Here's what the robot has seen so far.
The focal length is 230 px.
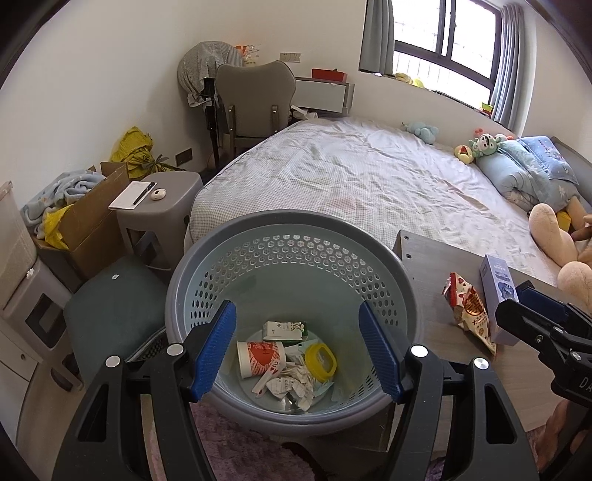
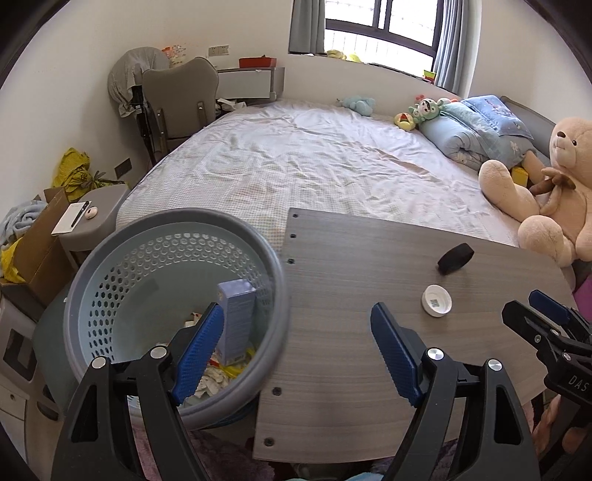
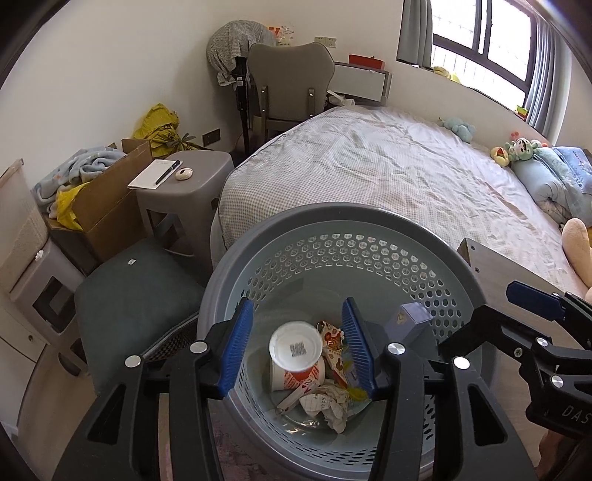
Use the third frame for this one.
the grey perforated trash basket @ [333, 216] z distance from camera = 24.0 cm.
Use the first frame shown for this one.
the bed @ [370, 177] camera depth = 68.2 cm.
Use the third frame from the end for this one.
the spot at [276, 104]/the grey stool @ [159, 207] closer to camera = The grey stool @ [159, 207].
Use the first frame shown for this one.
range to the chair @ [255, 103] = 106.0 cm.
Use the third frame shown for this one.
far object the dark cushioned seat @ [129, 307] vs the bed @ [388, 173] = The bed.
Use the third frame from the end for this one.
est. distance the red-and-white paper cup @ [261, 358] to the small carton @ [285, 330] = 9.2 cm.
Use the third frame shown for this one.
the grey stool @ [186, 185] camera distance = 57.2 cm.
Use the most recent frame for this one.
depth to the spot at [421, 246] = 23.3 cm.
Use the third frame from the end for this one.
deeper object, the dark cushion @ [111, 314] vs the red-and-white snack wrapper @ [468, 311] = The dark cushion.
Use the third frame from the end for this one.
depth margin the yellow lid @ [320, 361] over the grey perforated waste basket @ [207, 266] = 12.5 cm.
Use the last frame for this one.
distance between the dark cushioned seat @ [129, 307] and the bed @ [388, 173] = 75.6 cm.
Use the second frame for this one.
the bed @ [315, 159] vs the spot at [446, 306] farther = The bed @ [315, 159].
